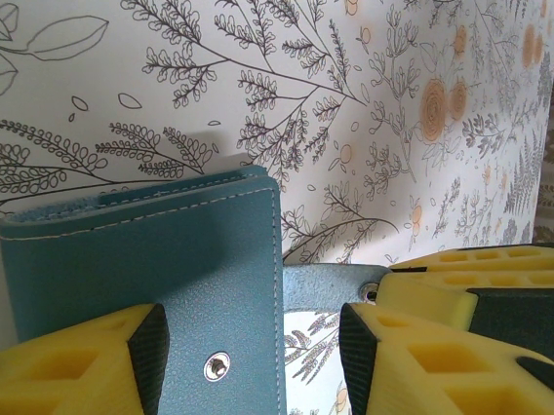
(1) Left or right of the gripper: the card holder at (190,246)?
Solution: left
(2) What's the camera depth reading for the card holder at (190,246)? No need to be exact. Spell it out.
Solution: ten centimetres
